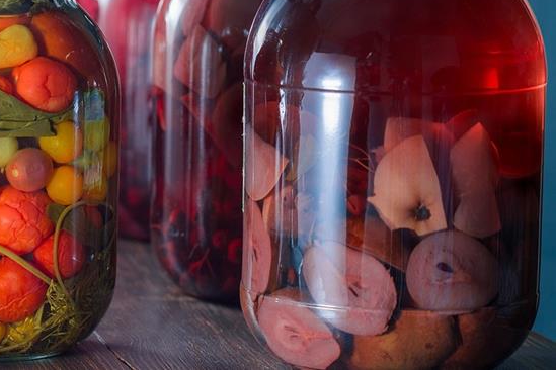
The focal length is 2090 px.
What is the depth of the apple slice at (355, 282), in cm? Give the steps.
Edges: (307, 288), (396, 288)
Real span ~ 4.1 cm
Apparent span = 396 - 307 = 89 px
Depth = focal length * real span / apparent span = 2090 * 4.1 / 89 = 96.3 cm
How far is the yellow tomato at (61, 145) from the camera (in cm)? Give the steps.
Edges: (42, 150), (75, 125)
Real span ~ 2.0 cm
Apparent span = sqrt((75 - 42)**2 + (150 - 125)**2) = 41 px
Depth = focal length * real span / apparent span = 2090 * 2.0 / 41 = 102.0 cm
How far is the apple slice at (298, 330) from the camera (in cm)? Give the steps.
Edges: (259, 299), (328, 367)
Real span ~ 4.6 cm
Apparent span = sqrt((328 - 259)**2 + (367 - 299)**2) = 97 px
Depth = focal length * real span / apparent span = 2090 * 4.6 / 97 = 99.1 cm
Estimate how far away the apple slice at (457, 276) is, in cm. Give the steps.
Edges: (405, 273), (498, 273)
Real span ~ 4.3 cm
Apparent span = 498 - 405 = 93 px
Depth = focal length * real span / apparent span = 2090 * 4.3 / 93 = 96.6 cm
